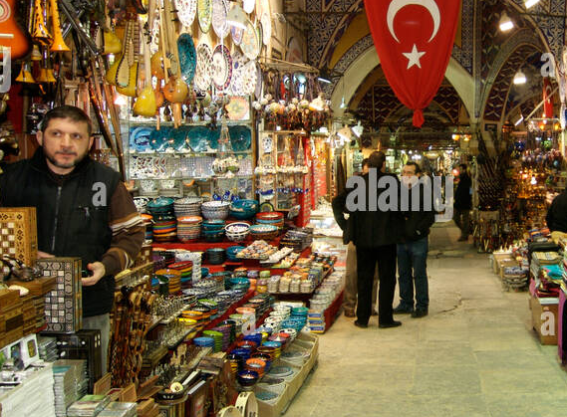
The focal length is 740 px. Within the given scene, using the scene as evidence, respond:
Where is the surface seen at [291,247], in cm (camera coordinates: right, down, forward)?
(9, 37, 711)

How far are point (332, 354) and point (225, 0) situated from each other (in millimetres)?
3179

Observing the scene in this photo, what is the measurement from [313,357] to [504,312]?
2.92 metres

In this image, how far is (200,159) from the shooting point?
7.04 metres

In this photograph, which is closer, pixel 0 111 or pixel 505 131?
pixel 0 111

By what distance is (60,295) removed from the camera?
2.87 metres

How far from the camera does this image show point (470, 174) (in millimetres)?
16036

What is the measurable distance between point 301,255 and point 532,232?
12.5 feet

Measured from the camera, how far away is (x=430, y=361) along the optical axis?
5.70m

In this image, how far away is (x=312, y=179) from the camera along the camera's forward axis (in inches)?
422

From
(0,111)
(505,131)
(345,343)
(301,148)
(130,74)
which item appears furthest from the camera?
(505,131)

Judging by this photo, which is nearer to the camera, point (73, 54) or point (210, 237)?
point (73, 54)

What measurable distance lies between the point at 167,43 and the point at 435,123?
777 inches

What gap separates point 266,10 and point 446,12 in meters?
2.87

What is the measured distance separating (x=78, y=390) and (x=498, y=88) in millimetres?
13955

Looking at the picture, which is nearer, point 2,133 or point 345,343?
point 2,133

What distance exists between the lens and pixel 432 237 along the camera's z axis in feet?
52.7

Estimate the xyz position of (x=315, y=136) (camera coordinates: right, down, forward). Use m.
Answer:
(0.50, -1.06, 11.19)

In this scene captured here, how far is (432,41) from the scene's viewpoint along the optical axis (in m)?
7.15

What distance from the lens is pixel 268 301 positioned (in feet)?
20.2

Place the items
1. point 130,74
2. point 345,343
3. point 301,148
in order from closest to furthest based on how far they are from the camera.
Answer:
1. point 130,74
2. point 345,343
3. point 301,148

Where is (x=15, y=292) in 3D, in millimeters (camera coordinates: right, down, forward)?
(-875, 283, 2629)

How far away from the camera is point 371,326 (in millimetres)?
7105
